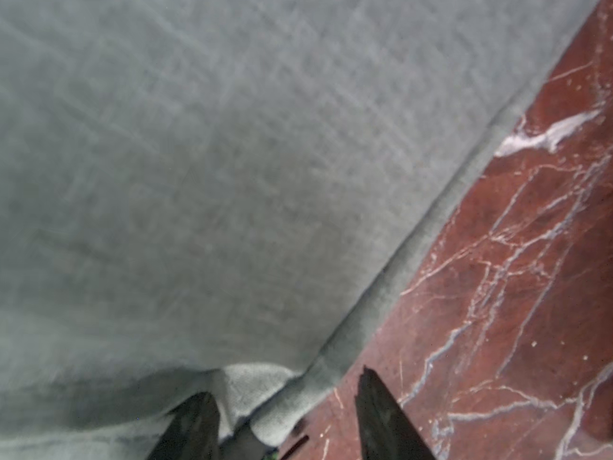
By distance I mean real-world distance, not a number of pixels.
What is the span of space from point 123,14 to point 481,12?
9.3 cm

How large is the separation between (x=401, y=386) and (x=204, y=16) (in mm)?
141

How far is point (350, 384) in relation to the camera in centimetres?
13.1

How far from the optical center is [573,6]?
0.100 meters

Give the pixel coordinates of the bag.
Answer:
(135,147)

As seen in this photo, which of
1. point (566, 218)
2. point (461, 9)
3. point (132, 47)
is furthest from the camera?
point (566, 218)

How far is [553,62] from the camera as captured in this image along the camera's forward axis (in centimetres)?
10.5

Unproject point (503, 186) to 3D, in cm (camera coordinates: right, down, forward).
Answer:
(7.1, -1.5, 11.8)

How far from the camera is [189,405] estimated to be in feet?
0.258

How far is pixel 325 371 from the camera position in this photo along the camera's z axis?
122 mm

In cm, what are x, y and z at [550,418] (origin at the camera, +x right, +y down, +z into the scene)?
(12.2, 8.7, 17.4)

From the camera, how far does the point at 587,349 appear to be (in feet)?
0.533

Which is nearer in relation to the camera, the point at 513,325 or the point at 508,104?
the point at 508,104

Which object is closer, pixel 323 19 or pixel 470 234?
pixel 323 19

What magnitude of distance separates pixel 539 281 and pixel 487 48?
93 mm

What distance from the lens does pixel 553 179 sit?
12.3 cm

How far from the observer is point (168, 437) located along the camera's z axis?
0.230 feet

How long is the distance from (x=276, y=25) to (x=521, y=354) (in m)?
0.163
